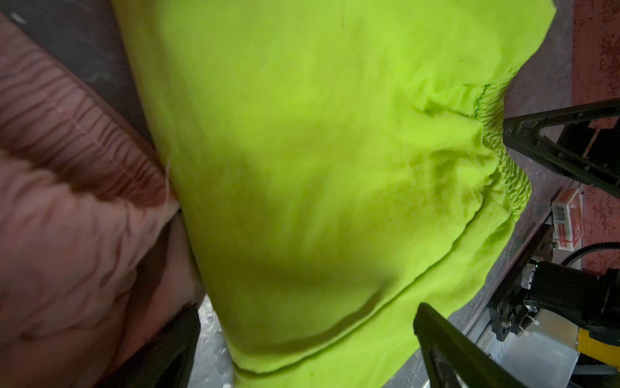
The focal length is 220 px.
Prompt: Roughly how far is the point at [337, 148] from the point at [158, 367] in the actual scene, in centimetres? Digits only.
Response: 9.9

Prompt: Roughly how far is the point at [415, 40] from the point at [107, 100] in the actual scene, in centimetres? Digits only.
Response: 14.0

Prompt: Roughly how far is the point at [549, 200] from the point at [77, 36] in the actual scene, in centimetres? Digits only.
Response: 59.1

